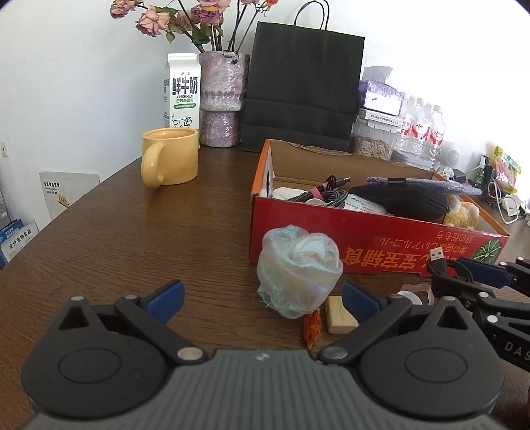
With columns numbered from the left edge, is the column shift that would bring the milk carton @ (183, 91) to the centre positive or negative?
Answer:
positive
Pushed sideways the long way to the frame's border, which border does the yellow mug hit, right or left?
Answer:
right
